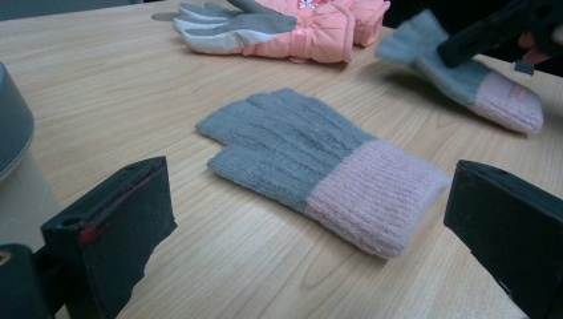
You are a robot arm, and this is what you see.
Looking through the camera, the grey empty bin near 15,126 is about 6.8 centimetres away.
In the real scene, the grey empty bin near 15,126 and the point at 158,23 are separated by 38.7 centimetres, point to point.
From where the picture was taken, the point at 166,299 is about 11.9 centimetres away.
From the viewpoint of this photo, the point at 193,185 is 17.0 centimetres away.
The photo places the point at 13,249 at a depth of 5.6 centimetres.
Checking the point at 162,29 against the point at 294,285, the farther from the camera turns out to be the point at 162,29.
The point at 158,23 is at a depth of 39.4 centimetres.
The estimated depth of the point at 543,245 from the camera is 6.1 centimetres.
